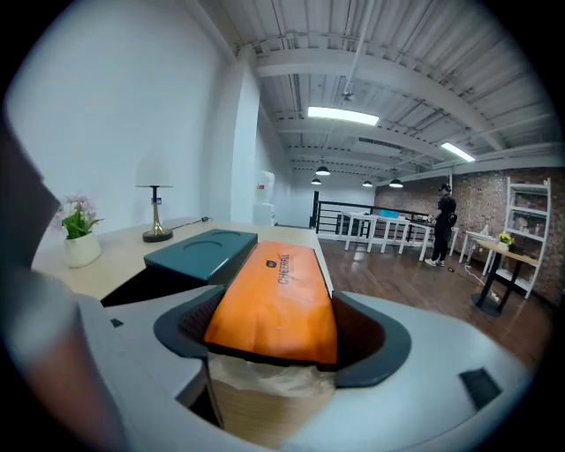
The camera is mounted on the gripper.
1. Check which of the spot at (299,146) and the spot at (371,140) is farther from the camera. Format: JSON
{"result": "spot at (299,146)"}
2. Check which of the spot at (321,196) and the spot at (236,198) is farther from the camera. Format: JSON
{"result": "spot at (321,196)"}
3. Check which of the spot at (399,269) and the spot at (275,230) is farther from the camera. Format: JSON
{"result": "spot at (399,269)"}
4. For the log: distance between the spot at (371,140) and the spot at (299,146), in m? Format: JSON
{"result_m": 2.20}
